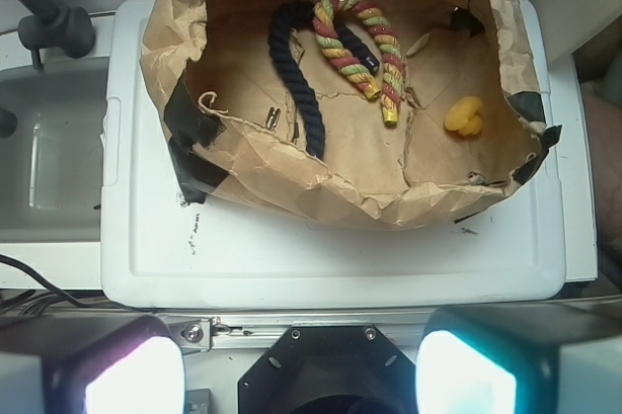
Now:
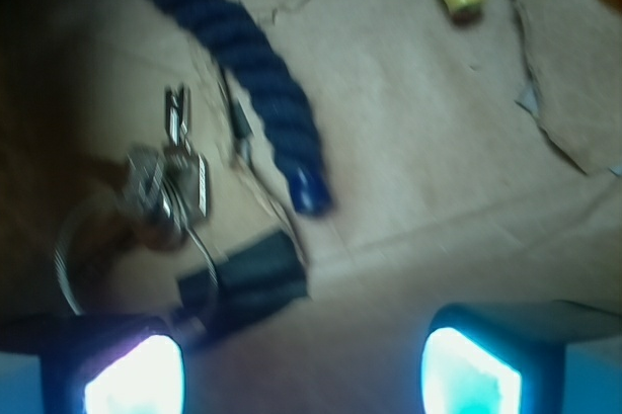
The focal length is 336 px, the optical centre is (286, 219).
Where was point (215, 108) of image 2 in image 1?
[289, 122]
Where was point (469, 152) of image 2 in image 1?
[375, 172]
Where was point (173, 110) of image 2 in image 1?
[272, 116]
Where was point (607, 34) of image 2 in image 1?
[440, 146]
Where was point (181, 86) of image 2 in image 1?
[278, 108]
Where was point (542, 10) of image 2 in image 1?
[418, 131]
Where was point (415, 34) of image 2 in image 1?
[370, 124]
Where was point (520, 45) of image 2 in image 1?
[405, 140]
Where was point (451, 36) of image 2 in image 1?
[382, 129]
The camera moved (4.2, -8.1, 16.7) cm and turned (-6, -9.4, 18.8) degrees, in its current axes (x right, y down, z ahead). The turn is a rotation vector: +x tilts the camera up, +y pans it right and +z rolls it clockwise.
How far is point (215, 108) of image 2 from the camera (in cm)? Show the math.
Same point in image 1: (289, 122)
Lens distortion: small
Without the rotation = (289, 122) rotated by (6, 9.4, -18.8) degrees = (306, 78)
Disparity in x = 306 - 215 = 91 px
Pixels from centre = 306 - 286 = 20 px
Depth = (focal length * move right - pixels from centre * move ahead) / disparity = (336 * 4.2 - 20 * 16.7) / 91 = (1411.2 - 334) / 91 = 1077.2 / 91 = 11.8 cm
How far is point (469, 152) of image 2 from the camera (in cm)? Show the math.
Same point in image 1: (375, 172)
Lens distortion: small
Without the rotation = (375, 172) rotated by (6, 9.4, -18.8) degrees = (411, 94)
Disparity in x = 411 - 469 = -58 px
Pixels from centre = 411 - 286 = 125 px
Depth = (focal length * move right - pixels from centre * move ahead) / disparity = (336 * 4.2 - 125 * 16.7) / (-58) = (1411.2 - 2087.5) / (-58) = -676.3 / (-58) = 11.7 cm
